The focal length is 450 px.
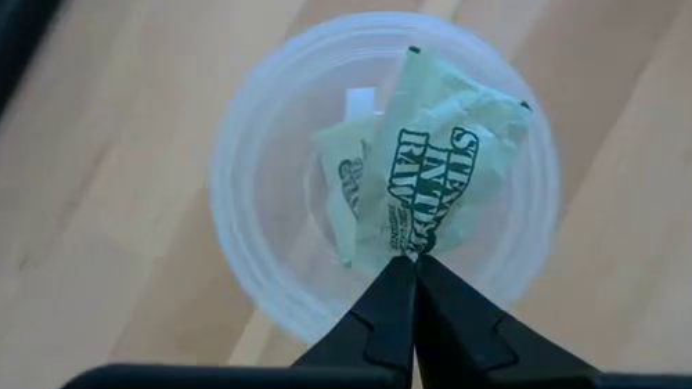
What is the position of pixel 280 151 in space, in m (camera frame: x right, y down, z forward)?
(-0.024, -0.016, 0.165)

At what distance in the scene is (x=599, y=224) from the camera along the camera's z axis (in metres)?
0.18

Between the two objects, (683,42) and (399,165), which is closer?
(399,165)

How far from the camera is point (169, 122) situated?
0.20 meters

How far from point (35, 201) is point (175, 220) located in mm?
65

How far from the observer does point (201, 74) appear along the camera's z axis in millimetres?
196

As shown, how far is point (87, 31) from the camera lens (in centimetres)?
20.0

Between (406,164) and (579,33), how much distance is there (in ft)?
0.43

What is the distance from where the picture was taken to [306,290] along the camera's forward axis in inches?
5.84

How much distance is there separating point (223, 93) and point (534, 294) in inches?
6.18

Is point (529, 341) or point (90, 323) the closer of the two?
point (529, 341)

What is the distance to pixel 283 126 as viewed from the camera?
15.8cm

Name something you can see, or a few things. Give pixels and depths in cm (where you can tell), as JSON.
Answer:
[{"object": "clear bin", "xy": [256, 152]}, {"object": "Stevia packet", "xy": [442, 173], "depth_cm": 10.2}]

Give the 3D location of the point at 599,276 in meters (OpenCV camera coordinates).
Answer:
(0.105, 0.034, 0.181)

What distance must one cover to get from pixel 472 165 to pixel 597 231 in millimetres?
112

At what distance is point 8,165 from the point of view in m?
0.20

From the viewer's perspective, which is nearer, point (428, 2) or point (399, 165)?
point (399, 165)

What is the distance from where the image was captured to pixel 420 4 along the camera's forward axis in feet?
0.62
